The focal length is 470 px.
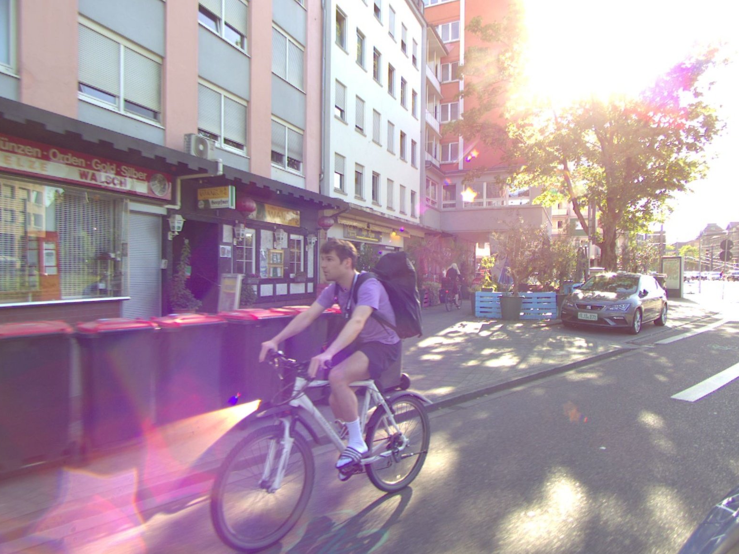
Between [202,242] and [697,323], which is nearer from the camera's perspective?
[202,242]

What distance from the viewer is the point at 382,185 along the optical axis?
23.8m

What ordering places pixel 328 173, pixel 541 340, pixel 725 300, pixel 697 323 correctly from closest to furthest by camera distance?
pixel 541 340, pixel 697 323, pixel 328 173, pixel 725 300

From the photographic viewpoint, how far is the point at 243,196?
12656mm

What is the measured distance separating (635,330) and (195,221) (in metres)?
11.8

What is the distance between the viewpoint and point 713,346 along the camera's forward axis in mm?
9527

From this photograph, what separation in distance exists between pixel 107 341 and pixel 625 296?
11.5 metres

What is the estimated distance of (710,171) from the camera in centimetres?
2071

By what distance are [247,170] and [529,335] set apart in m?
9.09

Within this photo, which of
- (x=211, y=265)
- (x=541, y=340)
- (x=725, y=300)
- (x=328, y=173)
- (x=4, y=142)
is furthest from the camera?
(x=725, y=300)

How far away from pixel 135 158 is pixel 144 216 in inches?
57.4

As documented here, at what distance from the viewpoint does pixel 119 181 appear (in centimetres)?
981

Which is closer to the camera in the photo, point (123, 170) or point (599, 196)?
point (123, 170)

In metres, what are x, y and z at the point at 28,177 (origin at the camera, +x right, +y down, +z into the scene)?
(-6.07, -1.71, 8.16)

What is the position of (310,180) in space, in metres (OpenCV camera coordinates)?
(-2.19, -3.42, 17.28)

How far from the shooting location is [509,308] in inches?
562

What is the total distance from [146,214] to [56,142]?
2544 millimetres

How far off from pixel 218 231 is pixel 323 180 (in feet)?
20.2

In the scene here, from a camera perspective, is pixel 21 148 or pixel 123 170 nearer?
pixel 21 148

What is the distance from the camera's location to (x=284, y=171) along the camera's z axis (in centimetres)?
1583

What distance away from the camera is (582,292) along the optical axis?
486 inches

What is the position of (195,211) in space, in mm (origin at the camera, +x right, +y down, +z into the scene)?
(-4493, -1630, 12006)

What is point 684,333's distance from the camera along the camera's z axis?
1148 cm
